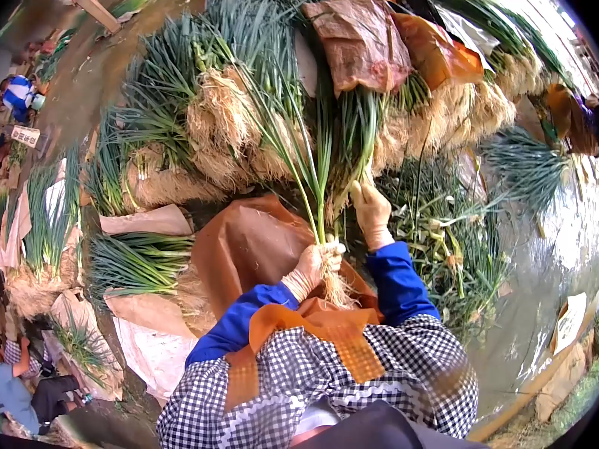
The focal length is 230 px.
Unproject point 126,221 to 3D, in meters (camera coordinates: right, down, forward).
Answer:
(-0.714, -0.015, 0.755)

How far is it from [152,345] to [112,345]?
1.368 feet

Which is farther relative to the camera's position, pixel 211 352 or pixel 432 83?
pixel 432 83

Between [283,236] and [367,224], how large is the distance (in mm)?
191

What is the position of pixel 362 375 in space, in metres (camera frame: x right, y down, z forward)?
(0.076, 0.178, 0.221)

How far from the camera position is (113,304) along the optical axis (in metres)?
0.808

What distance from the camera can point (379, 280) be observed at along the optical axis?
1.480 feet

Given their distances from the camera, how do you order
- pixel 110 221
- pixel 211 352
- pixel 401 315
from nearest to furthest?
pixel 211 352 < pixel 401 315 < pixel 110 221

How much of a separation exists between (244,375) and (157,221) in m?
0.773

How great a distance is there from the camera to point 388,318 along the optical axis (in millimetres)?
431

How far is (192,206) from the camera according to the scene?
34.94 inches

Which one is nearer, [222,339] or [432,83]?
[222,339]

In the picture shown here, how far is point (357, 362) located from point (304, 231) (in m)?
0.361

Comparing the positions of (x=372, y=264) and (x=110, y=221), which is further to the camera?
(x=110, y=221)

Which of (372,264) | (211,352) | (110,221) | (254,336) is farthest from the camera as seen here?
(110,221)

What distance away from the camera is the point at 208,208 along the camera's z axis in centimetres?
90.8

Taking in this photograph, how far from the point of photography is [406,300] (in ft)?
1.329

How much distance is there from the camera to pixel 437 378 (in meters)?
0.174

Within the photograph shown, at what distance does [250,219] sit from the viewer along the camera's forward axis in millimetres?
514

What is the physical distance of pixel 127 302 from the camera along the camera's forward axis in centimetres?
78.0

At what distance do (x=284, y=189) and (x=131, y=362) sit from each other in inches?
53.54

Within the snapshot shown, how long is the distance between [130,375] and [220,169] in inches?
57.61

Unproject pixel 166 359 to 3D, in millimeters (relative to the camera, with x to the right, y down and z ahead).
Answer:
(-668, 690, 878)
